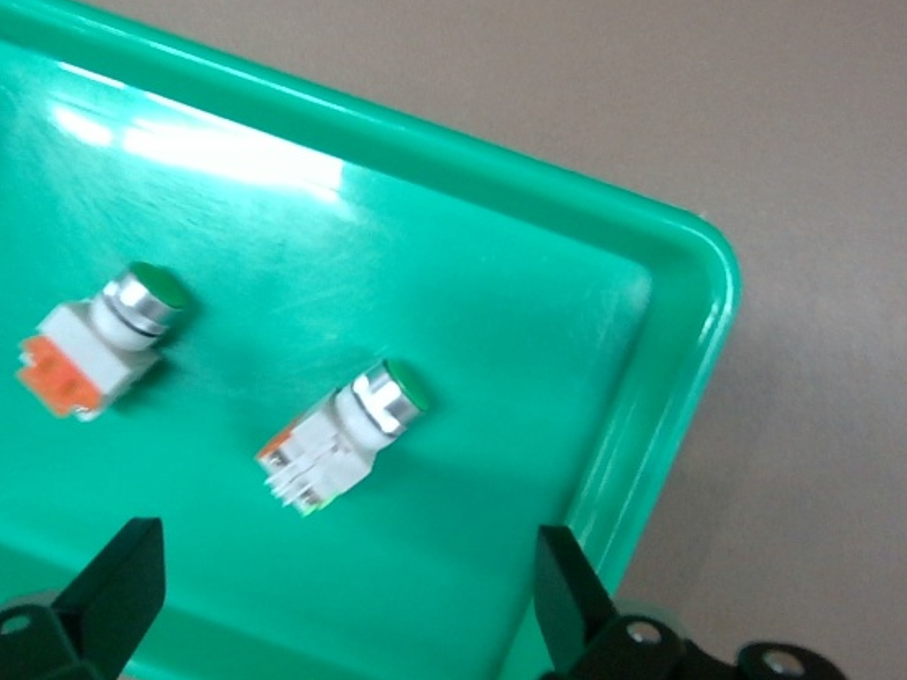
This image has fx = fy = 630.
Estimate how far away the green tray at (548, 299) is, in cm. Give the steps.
Physical span ≈ 24.8 cm
Opposite edges: (128, 673), (329, 90)
Span in pixels = sqrt((329 - 128)^2 + (673 - 90)^2) = 617 px
Depth = focal length * physical span / span in pixels = 630 * 24.8 / 617 = 25.3 cm
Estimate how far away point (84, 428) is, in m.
0.277
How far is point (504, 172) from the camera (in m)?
0.227
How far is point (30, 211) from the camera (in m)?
0.265
